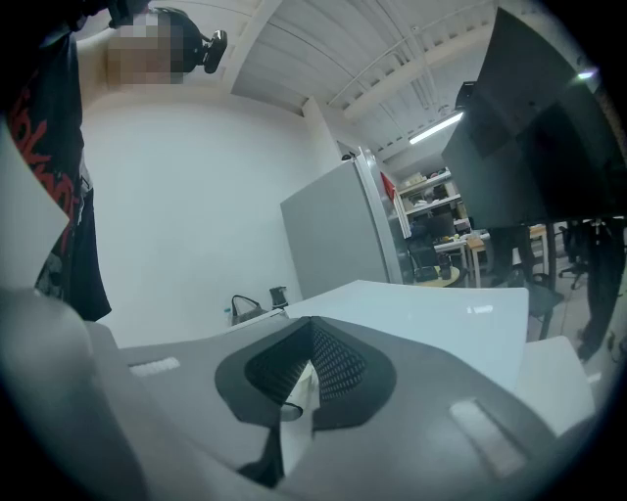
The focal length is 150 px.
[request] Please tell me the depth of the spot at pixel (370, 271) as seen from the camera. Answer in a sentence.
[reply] In camera coordinates, the spot at pixel (370, 271) has a depth of 58.0 cm.
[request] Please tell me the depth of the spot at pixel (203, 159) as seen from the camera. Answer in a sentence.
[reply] In camera coordinates, the spot at pixel (203, 159) has a depth of 73.5 cm.
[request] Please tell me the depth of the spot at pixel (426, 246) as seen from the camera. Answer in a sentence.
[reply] In camera coordinates, the spot at pixel (426, 246) has a depth of 178.1 cm.
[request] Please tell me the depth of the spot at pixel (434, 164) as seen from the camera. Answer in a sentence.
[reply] In camera coordinates, the spot at pixel (434, 164) has a depth of 257.6 cm.
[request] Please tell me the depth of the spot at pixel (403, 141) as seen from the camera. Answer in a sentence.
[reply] In camera coordinates, the spot at pixel (403, 141) has a depth of 238.5 cm.
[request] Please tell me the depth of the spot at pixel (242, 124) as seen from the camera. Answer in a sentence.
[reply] In camera coordinates, the spot at pixel (242, 124) has a depth of 95.0 cm.
